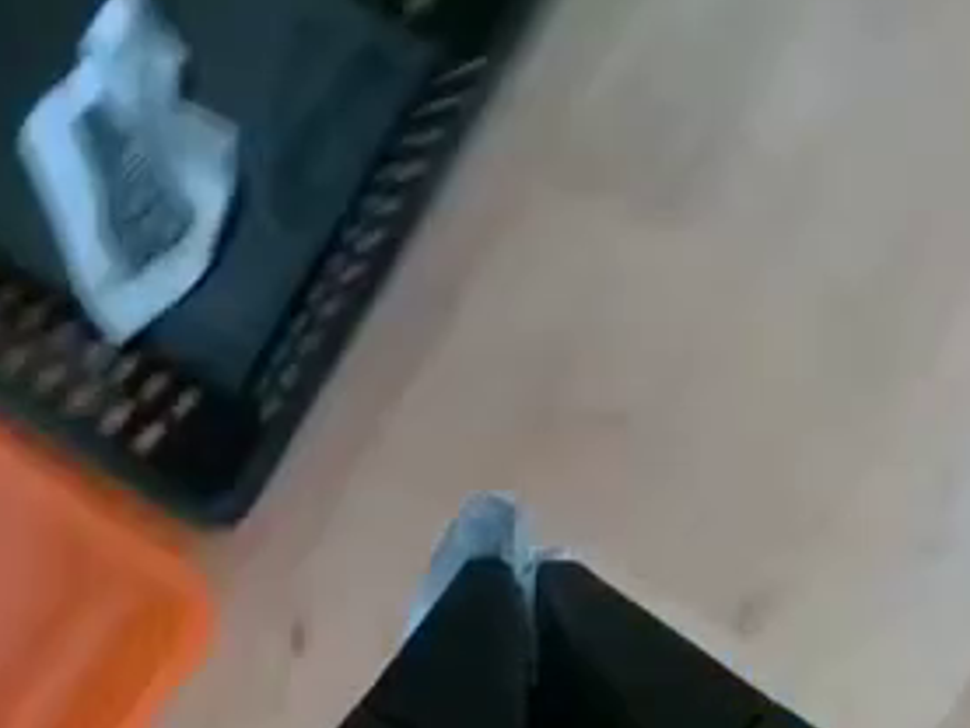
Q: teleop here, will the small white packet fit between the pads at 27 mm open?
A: No
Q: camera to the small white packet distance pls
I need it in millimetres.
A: Approximately 222 mm
